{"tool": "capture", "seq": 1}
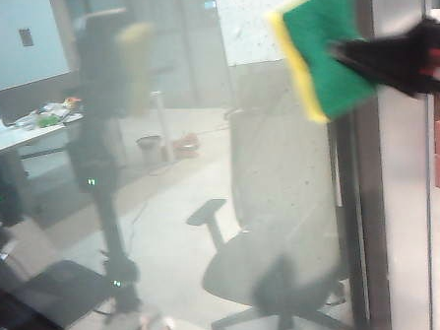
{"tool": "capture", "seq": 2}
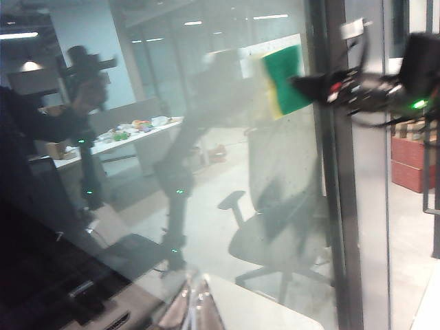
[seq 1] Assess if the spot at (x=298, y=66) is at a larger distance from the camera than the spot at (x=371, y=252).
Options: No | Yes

No

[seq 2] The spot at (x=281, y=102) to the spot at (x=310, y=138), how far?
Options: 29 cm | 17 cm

29 cm

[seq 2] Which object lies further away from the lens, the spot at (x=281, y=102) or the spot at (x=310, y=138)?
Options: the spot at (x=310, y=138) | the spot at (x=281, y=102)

the spot at (x=310, y=138)

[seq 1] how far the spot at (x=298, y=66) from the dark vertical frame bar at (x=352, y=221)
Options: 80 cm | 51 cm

51 cm

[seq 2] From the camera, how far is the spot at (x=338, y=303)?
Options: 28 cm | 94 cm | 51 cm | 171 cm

94 cm

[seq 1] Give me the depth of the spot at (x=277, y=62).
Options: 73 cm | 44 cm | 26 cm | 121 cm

73 cm

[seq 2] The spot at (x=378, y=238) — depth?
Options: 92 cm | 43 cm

92 cm

